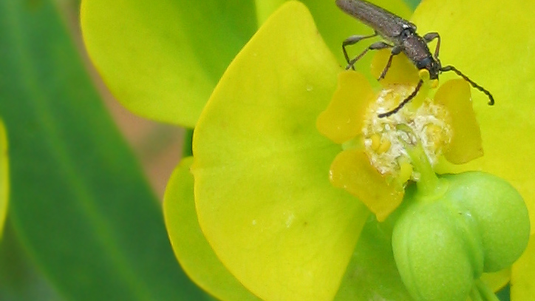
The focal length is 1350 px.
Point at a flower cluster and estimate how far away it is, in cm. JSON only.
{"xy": [294, 101], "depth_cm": 7.3}
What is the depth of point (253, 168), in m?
0.07
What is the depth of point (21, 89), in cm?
10.2
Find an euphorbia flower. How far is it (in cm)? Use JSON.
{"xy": [335, 229], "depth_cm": 7.3}
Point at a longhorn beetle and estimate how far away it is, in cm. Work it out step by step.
Position in the image: (396, 44)
Edge pixels: (335, 1), (491, 104)
Apparent span = sqrt((491 - 335)^2 + (104 - 1)^2) = 187 px
Actual span ≈ 1.2 cm
Depth = focal length * actual span / apparent span = 1350 * 1.2 / 187 = 8.7 cm
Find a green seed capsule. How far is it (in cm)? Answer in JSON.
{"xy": [459, 237], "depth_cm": 6.8}
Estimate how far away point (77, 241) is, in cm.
10.5
